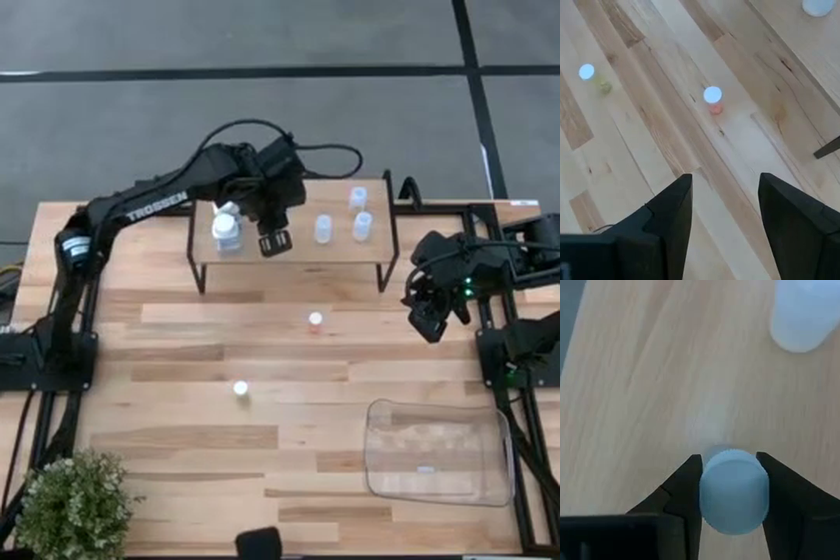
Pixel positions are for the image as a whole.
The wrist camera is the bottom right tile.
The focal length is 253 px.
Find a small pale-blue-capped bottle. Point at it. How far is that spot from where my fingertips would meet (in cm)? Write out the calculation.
Where the fingertips would meet: at (725, 466), depth ≈ 11.0 cm
Small pale-blue-capped bottle: at (733, 491), depth ≈ 8.2 cm
Ahead = object depth − fingertip depth = 8.2 − 11.0 = -2.8 cm
Right of the fingertips ≈ 0.0 cm
Down from the fingertips ≈ 0.4 cm
Distance = √(ahead² + right² + down²) = √((-2.8)² + 0.0² + 0.4²) = 2.8 cm
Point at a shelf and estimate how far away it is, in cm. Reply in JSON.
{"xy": [638, 381], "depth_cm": 15.4}
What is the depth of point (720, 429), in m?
0.145
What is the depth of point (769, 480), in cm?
8.2
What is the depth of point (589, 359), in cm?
16.0
